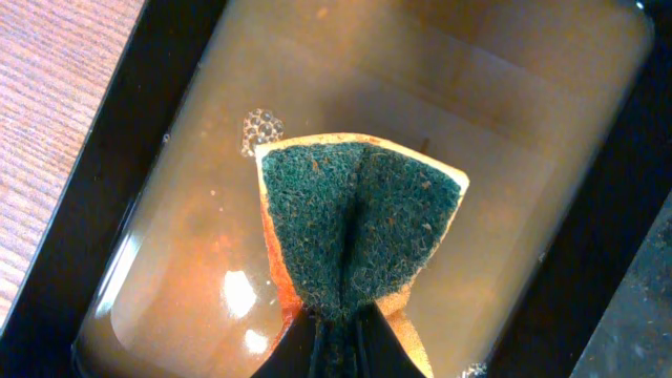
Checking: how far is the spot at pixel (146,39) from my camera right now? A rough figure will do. 5 in
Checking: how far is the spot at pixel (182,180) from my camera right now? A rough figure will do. 6 in
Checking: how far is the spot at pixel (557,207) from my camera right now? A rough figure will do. 6 in
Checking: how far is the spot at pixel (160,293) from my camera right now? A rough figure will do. 6 in
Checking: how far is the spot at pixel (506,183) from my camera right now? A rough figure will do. 6 in
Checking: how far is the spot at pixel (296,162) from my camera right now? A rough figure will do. 3 in
